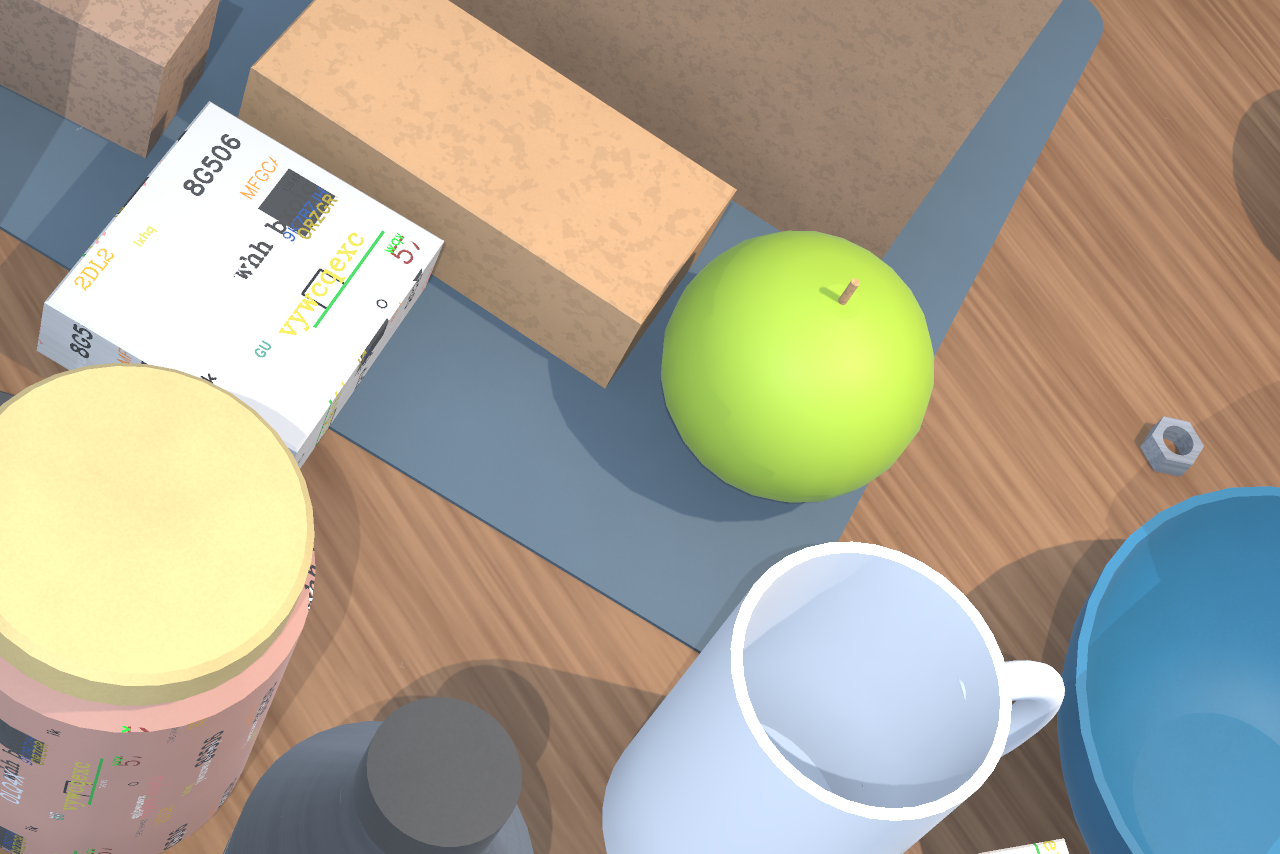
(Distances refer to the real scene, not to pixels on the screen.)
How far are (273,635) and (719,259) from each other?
213 mm

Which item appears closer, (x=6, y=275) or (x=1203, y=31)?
(x=6, y=275)

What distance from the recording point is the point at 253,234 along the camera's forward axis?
67.3 centimetres

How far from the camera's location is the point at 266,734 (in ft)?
2.078

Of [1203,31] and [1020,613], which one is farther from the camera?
[1203,31]

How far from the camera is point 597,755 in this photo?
25.93 inches

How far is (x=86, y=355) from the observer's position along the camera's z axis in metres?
0.655

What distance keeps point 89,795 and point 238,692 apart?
51mm

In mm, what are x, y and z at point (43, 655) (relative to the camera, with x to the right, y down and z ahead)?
(-126, 48, 502)

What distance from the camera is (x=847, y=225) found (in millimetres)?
749

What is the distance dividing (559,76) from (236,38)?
0.104m

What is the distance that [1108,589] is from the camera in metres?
0.679

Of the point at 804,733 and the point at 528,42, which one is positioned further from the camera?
the point at 528,42

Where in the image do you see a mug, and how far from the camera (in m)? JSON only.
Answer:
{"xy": [837, 706], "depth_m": 0.648}

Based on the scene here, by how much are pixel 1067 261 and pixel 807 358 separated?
0.572ft

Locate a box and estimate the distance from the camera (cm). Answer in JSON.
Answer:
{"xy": [493, 168], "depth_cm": 69.5}

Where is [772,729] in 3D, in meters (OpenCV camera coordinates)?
(0.038, 0.086, 0.674)

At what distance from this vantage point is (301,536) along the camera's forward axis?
0.532 metres

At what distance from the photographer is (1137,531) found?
671 mm
